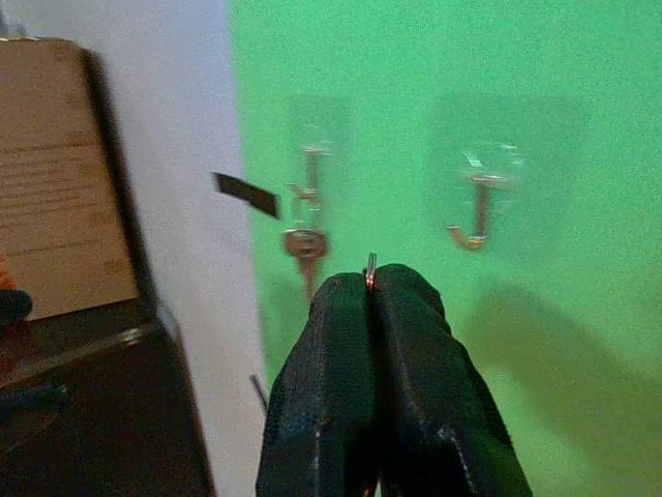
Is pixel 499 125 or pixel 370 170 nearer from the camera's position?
pixel 499 125

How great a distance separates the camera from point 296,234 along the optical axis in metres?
0.224

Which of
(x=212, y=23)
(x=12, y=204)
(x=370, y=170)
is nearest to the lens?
(x=370, y=170)

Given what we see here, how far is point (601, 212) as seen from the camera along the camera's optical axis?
0.114m

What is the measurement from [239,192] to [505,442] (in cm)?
27.2

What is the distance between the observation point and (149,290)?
68.3 cm

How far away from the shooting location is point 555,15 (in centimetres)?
10.9

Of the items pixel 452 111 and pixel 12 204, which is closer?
pixel 452 111

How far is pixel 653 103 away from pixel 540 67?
0.098 ft

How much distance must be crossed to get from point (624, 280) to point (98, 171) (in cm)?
63.5

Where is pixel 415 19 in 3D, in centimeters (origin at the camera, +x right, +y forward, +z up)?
(3.0, 14.4, 7.8)

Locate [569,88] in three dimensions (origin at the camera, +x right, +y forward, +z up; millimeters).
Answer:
(65, 111, 42)

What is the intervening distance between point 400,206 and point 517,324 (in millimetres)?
63

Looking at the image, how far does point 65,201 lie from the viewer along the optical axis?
584mm

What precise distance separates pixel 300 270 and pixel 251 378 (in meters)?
0.210

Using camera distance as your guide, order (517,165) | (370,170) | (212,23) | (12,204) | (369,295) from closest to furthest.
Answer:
1. (369,295)
2. (517,165)
3. (370,170)
4. (212,23)
5. (12,204)

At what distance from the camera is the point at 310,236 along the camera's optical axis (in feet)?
0.731

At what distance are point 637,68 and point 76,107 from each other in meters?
0.636

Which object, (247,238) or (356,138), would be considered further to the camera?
(247,238)

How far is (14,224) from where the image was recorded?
1.879 ft

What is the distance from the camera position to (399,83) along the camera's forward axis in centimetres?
15.7

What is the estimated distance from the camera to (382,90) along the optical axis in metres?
0.165

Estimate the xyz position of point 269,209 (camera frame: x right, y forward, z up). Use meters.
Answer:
(-0.039, 0.271, 0.022)
